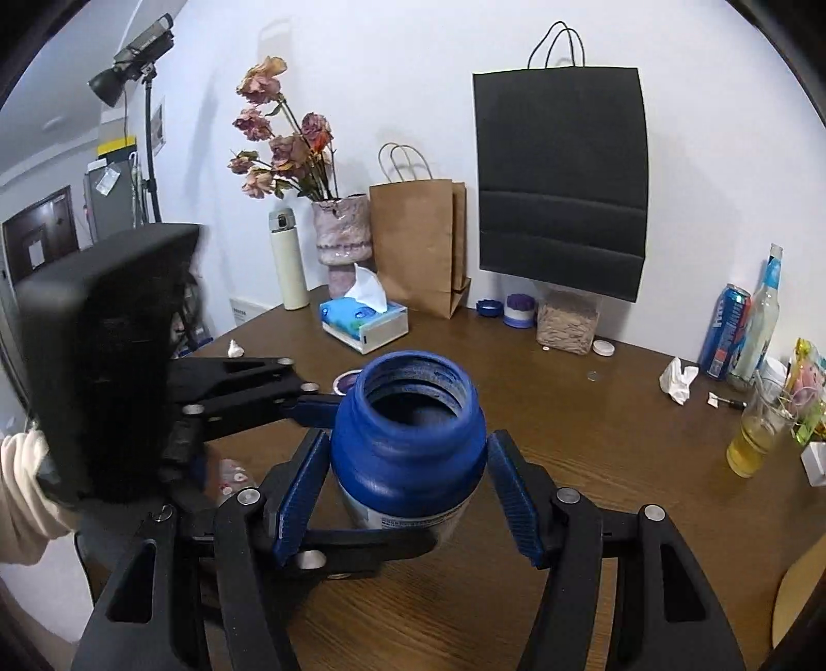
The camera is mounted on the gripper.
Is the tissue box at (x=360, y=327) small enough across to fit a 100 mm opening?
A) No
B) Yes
B

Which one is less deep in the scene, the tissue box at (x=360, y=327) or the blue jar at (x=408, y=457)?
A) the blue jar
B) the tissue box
A

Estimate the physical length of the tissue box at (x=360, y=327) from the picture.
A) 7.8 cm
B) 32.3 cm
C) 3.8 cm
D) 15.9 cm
D

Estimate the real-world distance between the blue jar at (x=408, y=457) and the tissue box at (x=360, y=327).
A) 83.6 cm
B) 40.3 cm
B

